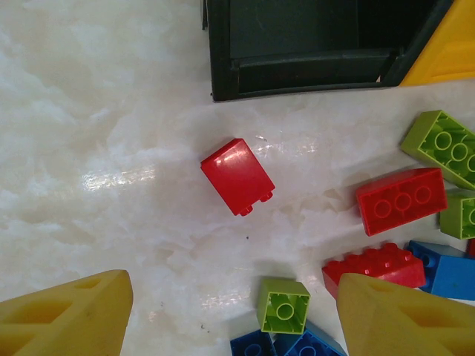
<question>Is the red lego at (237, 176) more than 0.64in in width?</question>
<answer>Yes</answer>
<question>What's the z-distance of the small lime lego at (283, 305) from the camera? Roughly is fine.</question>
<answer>About 9in</answer>
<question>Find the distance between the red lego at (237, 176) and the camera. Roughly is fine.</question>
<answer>About 7in</answer>
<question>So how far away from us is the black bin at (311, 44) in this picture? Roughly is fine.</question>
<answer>About 8in</answer>
